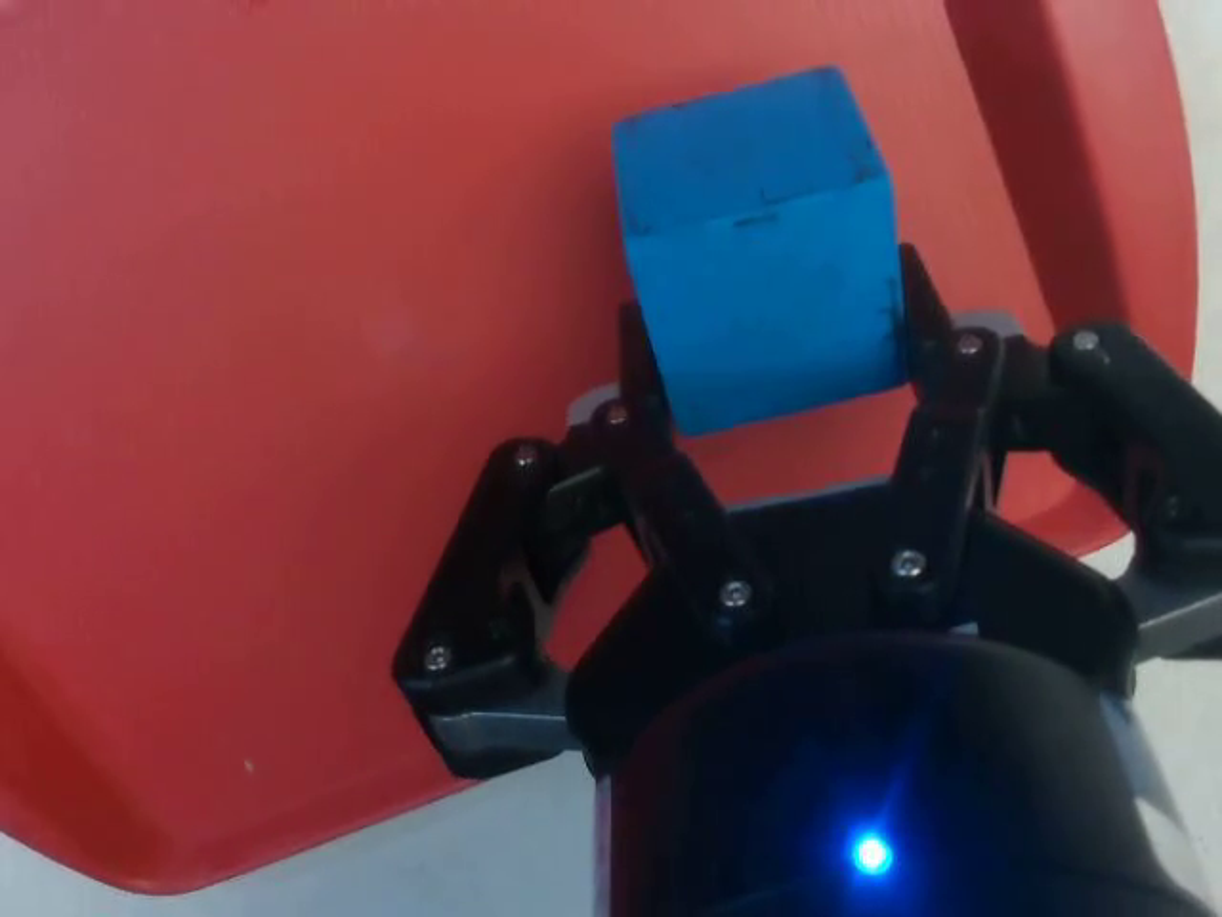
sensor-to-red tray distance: 31.5 cm
